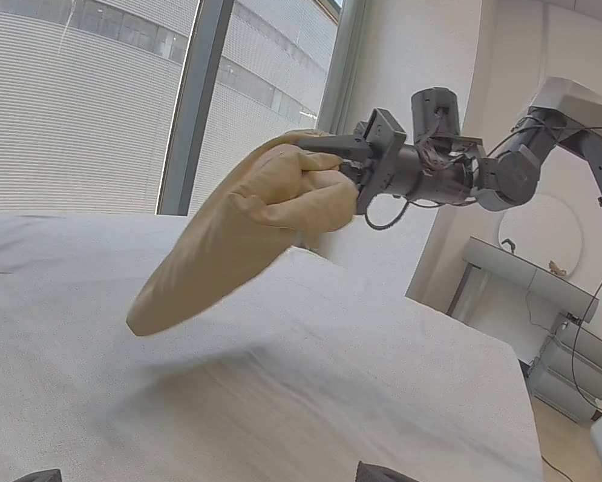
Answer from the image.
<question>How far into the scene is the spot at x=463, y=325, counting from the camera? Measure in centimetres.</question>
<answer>105.3 cm</answer>
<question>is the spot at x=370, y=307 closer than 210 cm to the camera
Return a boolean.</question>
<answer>True</answer>
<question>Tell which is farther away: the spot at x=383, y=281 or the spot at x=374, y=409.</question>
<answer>The spot at x=383, y=281</answer>
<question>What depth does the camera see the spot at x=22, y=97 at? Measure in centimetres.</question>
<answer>83.1 cm</answer>
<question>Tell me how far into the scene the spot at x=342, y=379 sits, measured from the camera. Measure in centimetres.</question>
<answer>43.9 cm</answer>
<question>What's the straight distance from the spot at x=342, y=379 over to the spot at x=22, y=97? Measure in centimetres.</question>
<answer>134.3 cm</answer>
